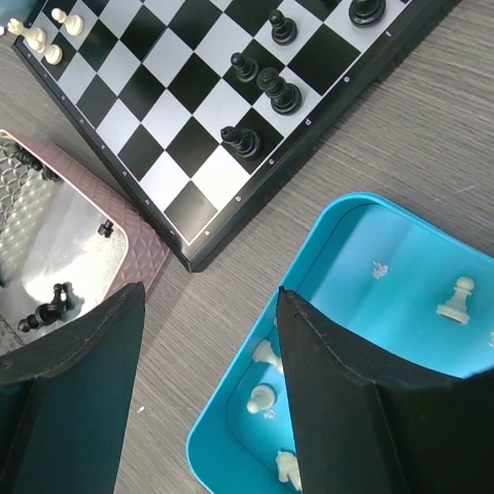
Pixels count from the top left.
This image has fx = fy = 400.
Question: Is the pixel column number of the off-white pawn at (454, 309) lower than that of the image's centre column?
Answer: no

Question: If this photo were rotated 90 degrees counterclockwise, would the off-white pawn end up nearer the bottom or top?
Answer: top

